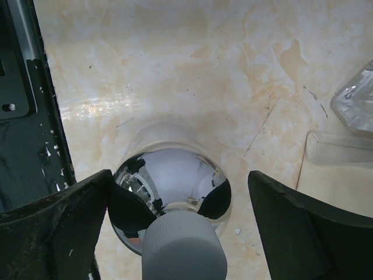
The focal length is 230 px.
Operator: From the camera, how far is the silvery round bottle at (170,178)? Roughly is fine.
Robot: 5 inches
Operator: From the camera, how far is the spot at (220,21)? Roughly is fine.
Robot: 9 inches
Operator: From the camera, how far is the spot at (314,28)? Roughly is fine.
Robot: 9 inches
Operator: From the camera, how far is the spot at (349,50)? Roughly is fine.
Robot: 10 inches
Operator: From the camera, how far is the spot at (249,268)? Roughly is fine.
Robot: 11 inches
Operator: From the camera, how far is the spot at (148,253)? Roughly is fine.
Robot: 3 inches
